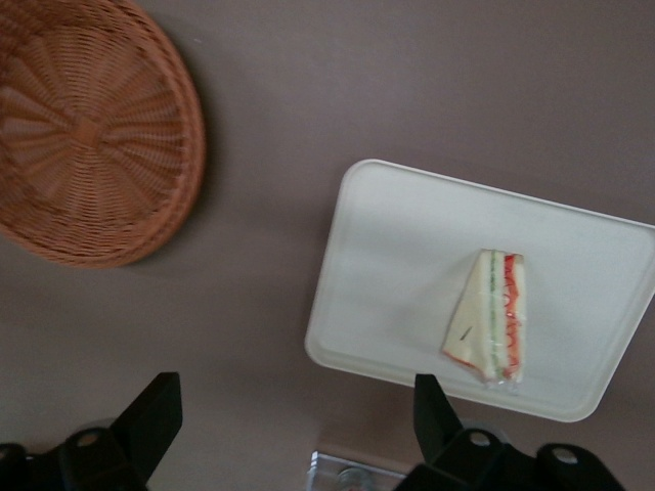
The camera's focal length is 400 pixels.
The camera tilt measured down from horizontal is 75 degrees.
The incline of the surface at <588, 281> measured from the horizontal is 1 degree.
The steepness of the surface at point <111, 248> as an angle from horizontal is 59 degrees.
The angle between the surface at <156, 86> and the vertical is 76 degrees.
